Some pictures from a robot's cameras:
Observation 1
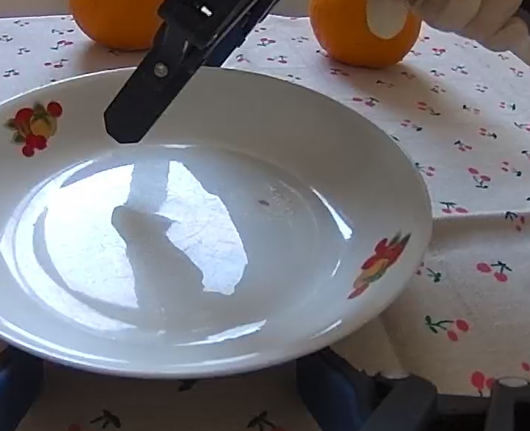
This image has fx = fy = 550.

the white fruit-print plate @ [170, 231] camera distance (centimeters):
19.3
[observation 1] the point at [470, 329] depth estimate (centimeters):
18.7
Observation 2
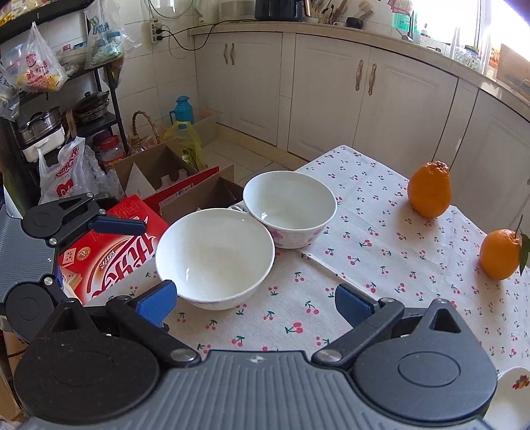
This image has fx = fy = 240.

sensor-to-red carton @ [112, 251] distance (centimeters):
45.3
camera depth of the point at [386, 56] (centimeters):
68.9
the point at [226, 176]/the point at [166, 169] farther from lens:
point at [166, 169]
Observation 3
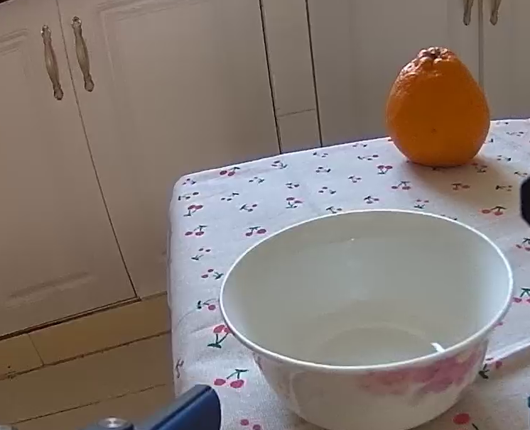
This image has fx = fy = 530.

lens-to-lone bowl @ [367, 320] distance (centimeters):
24.2
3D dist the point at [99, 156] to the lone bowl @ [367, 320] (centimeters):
87.2
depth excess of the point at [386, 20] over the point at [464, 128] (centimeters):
62.7
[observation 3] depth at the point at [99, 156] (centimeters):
101.0
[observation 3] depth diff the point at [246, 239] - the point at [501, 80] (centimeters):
-74.9
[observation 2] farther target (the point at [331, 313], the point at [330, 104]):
point at [330, 104]
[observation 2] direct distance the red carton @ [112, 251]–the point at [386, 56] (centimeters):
110.7
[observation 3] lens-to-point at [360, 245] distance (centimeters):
23.7
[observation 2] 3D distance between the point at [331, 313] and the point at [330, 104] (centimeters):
105.4
